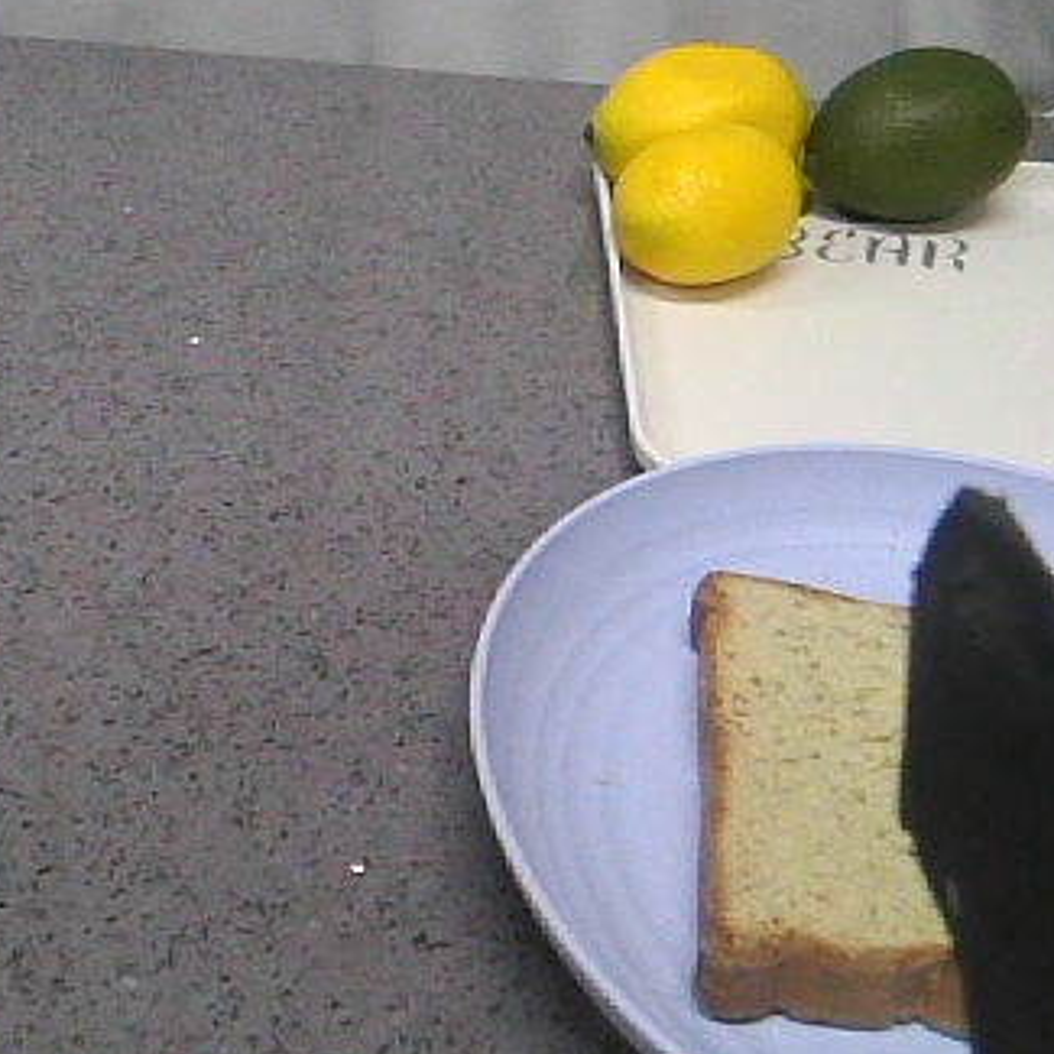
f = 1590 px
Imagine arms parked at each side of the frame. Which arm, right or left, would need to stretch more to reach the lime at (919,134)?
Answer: left
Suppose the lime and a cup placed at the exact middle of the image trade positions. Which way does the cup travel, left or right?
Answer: right
